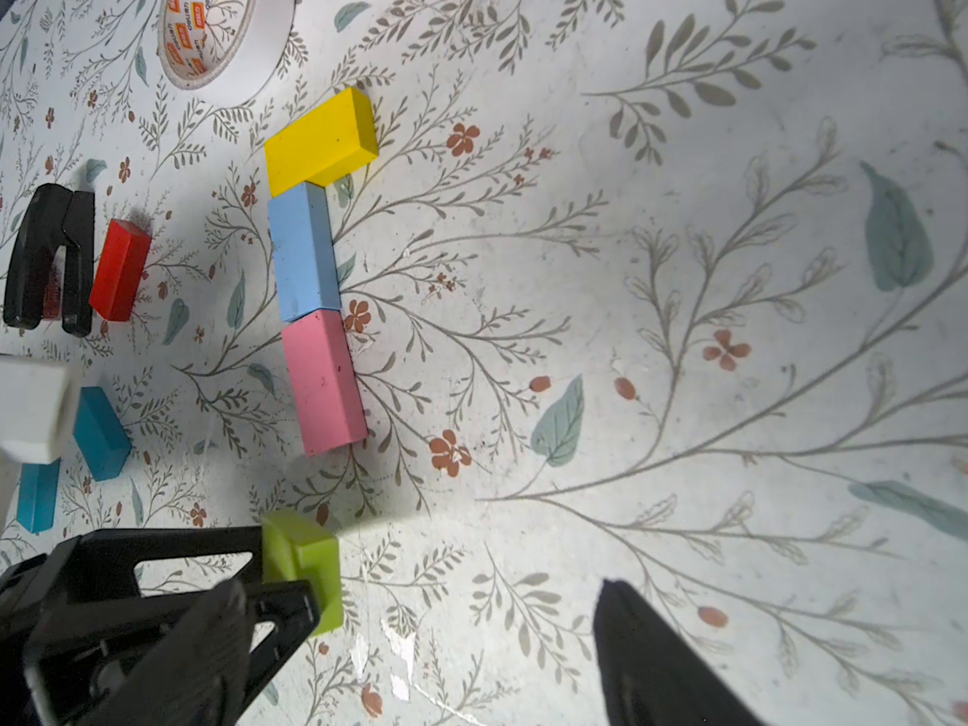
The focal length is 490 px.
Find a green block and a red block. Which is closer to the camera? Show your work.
Green block: pixel (306, 566), depth: about 17.9 cm
Red block: pixel (119, 270), depth: about 33.0 cm
Comparison: 17.9 < 33.0
Closer: green block
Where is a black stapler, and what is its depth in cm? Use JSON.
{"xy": [47, 254], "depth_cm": 35.3}
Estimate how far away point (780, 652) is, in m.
0.149
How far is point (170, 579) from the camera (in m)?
0.310
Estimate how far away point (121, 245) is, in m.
0.330
